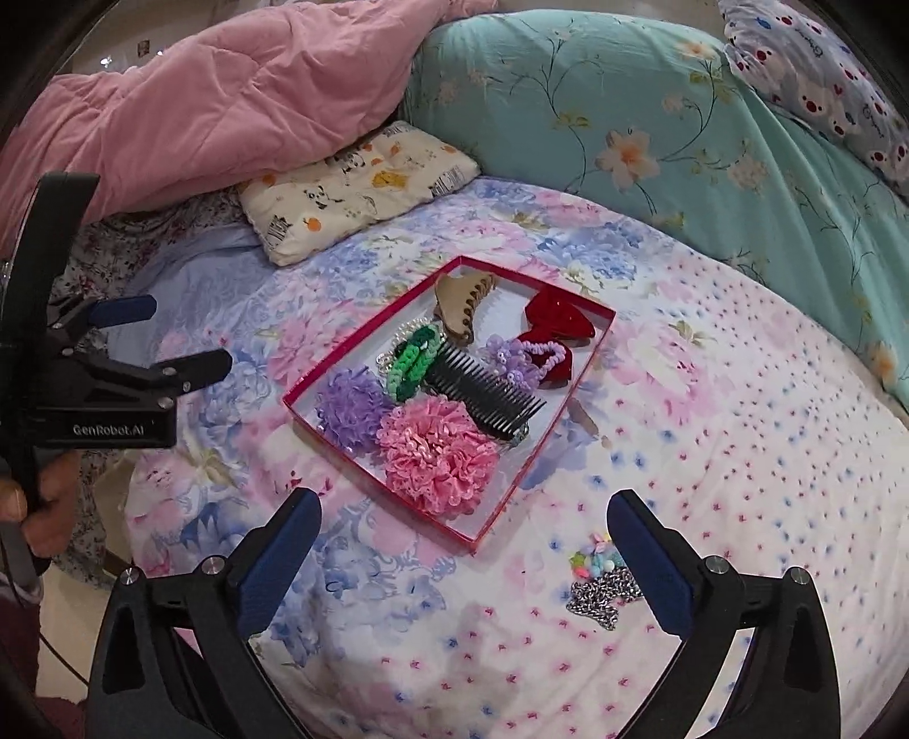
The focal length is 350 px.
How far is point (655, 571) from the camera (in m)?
0.073
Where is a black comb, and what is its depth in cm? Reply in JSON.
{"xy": [500, 409], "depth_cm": 27.5}
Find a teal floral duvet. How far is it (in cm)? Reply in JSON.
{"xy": [626, 113], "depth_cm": 36.3}
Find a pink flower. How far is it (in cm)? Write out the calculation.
Pixel: (440, 463)
Opposite edges: (380, 429), (490, 477)
Span in pixels = √((490 − 380)² + (477 − 429)²) = 120 px
Actual span ≈ 9.0 cm
Distance = focal length × actual span ÷ span in pixels = 350 × 9.0 ÷ 120 = 26.2 cm
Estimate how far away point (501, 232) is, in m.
0.515
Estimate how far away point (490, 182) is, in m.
0.595
